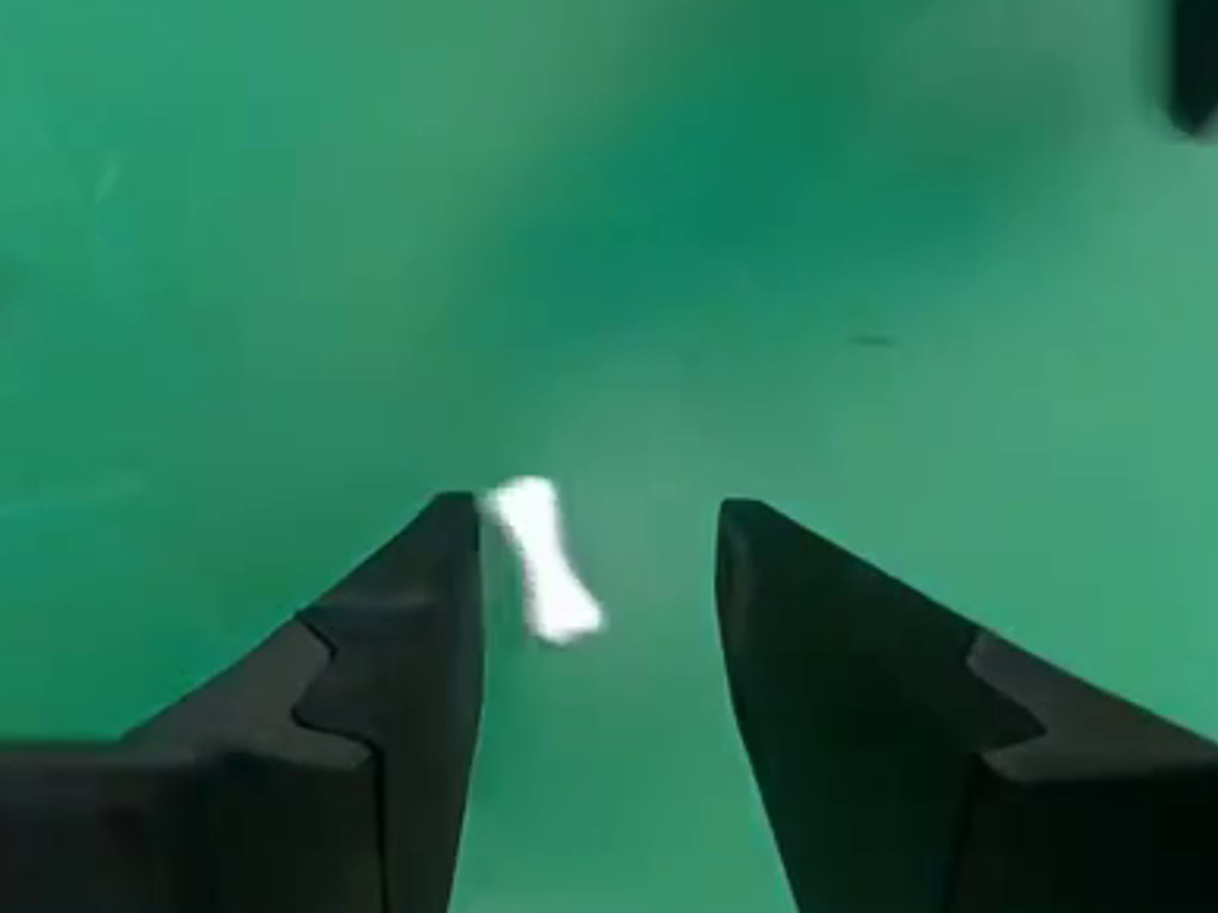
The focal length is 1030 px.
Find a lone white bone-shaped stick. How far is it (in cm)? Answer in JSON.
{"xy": [549, 558], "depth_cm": 16.4}
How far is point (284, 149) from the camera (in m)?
0.173
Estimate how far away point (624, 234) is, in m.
0.182
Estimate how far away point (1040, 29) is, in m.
0.213
